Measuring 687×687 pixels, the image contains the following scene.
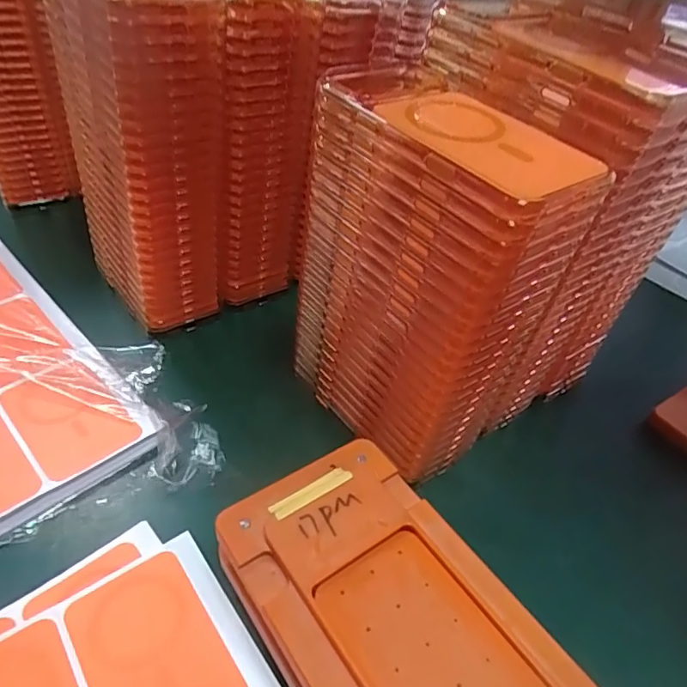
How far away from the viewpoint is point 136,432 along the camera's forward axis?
1.335 feet

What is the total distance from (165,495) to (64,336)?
0.197 metres

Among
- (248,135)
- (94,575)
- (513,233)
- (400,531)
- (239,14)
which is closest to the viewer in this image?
(513,233)

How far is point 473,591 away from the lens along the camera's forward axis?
288mm

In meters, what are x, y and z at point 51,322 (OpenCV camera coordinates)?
(-0.272, -0.020, 0.496)

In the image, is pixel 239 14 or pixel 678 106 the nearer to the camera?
pixel 678 106

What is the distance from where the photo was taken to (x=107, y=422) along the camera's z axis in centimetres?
41.0

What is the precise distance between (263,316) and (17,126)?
38.1 centimetres

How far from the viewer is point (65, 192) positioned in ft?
2.271

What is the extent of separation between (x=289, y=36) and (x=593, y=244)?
0.269m

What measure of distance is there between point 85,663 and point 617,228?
403 mm

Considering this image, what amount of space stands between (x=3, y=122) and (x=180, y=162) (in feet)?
1.164

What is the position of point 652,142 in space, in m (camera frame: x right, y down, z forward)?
(0.160, -0.104, 0.275)

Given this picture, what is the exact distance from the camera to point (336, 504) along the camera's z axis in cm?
31.0

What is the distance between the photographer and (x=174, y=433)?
1.339 feet

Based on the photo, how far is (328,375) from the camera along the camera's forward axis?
43.6 cm

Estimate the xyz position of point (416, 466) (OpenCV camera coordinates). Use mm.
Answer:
(54, 91, 392)

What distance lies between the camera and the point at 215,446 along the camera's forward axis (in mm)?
402

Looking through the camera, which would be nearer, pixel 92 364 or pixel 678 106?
pixel 678 106

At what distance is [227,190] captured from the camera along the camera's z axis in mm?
464

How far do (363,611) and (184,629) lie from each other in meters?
0.117

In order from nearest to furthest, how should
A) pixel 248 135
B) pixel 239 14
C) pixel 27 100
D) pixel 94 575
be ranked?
pixel 94 575 → pixel 239 14 → pixel 248 135 → pixel 27 100

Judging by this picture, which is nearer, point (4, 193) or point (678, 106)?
point (678, 106)
